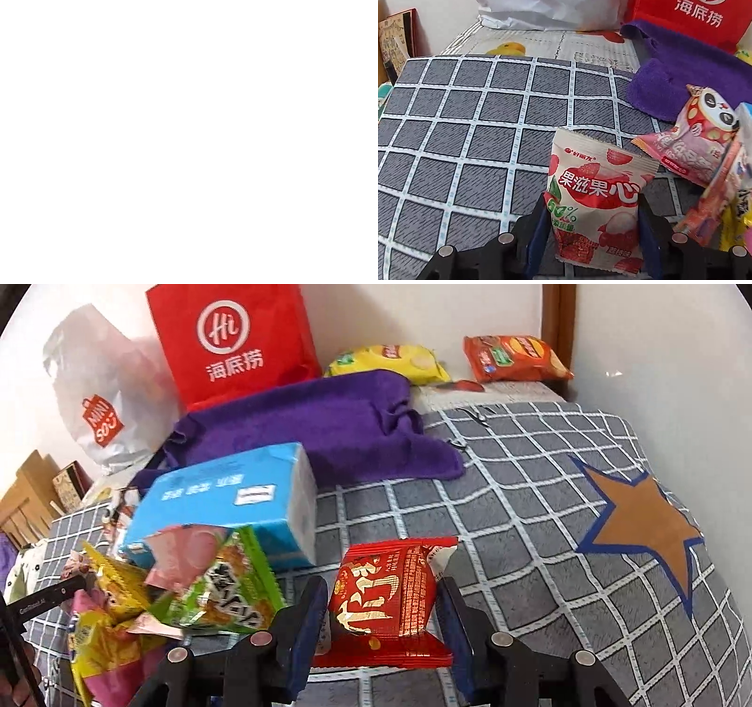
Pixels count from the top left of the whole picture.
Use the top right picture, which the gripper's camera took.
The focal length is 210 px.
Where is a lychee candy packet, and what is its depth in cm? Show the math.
Location: (595, 198)
Opposite edges: (544, 192), (638, 208)
Size in the image = sqrt((638 - 544)**2 + (208 - 192)**2) = 95 px
Physical size ~ 4.8 cm
Distance from the camera = focal length * physical size / size in the image = 210 * 4.8 / 95 = 10.6 cm
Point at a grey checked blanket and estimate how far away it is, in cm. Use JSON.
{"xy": [466, 127], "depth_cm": 15.7}
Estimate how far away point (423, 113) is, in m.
0.152
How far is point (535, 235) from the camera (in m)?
0.080
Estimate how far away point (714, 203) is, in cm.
12.6
